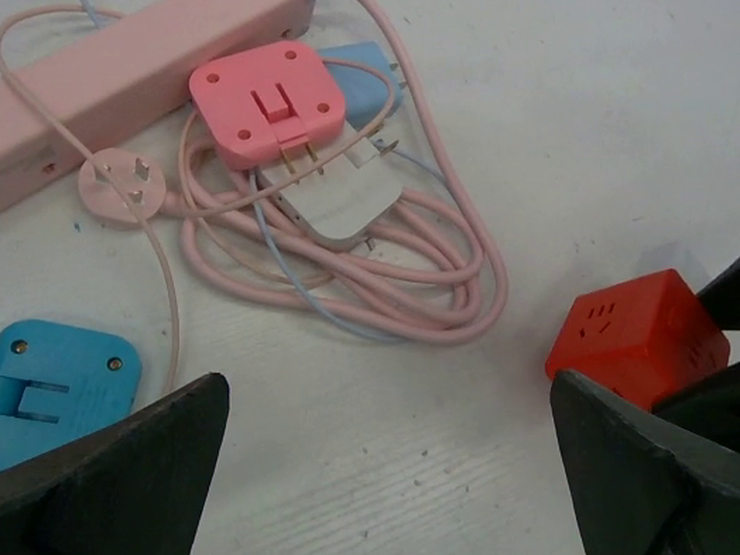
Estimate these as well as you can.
Q1. If the image is covered over from the top downward, is the pink plug seen at (137, 175) hidden before the red cube socket seen at (643, 338)?
A1. Yes.

Q2. If the white adapter seen at (335, 204) is to end up where the pink plug seen at (137, 175) is now, must it go left or right in the camera view?
A2. Left.

Q3. If the white adapter seen at (335, 204) slid steadily rightward across the picture while the red cube socket seen at (643, 338) stayed put, would their side-to-side gap shrink at first?
A3. Yes.

Q4. Which way, right or left in the image, would the red cube socket seen at (643, 338) be shoved if the pink plug seen at (137, 175) were pushed straight into it?
A4. Right.

